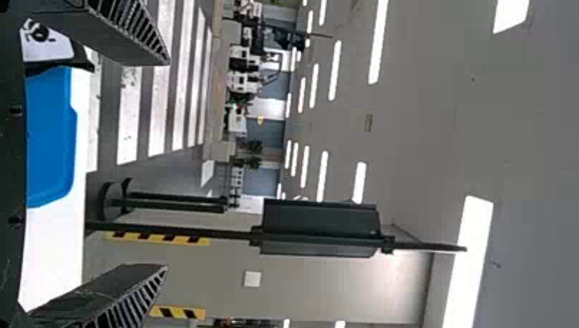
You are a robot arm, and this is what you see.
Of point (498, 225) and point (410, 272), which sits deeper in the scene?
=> point (410, 272)
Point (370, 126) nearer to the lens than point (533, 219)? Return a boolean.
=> false
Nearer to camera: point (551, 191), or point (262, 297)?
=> point (551, 191)
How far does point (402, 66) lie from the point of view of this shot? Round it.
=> about 352 centimeters
